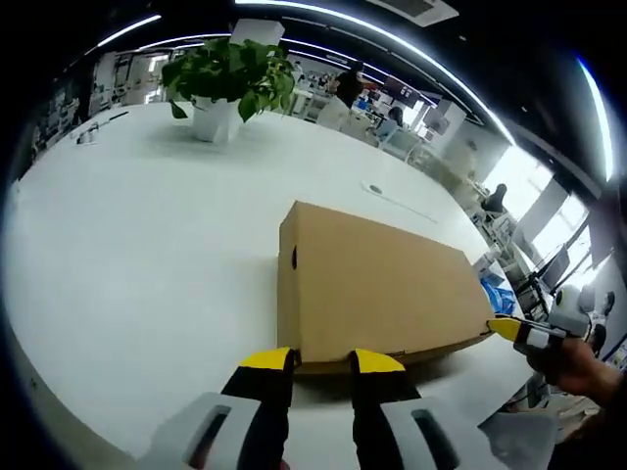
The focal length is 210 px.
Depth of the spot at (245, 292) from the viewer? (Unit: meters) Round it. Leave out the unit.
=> 0.22
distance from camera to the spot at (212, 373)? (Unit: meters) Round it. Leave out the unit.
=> 0.15
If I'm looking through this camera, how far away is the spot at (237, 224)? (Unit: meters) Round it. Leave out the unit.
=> 0.28
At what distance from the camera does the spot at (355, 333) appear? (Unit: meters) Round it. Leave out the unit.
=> 0.13
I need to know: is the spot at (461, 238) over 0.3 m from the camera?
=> Yes
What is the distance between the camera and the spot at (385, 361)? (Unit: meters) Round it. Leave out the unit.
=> 0.09
